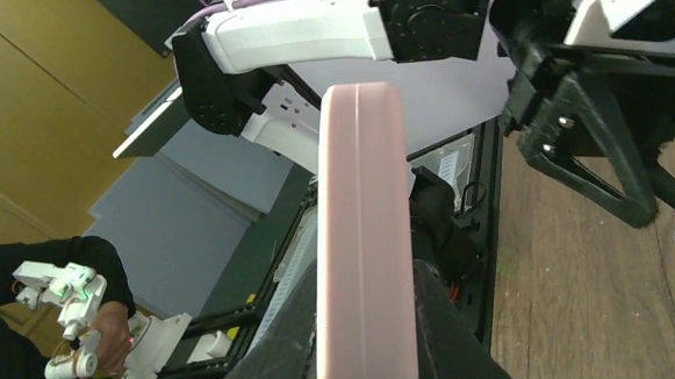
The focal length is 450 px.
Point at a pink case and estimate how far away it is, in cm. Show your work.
Location: (367, 357)
Edges: (318, 242), (410, 242)
Apparent size = 410 - 318 = 92 px
Physical size ≈ 1.2 cm
Depth = focal length * physical size / apparent size = 450 * 1.2 / 92 = 5.9 cm
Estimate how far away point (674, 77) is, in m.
0.250
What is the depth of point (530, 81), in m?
0.260
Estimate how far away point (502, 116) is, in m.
0.292
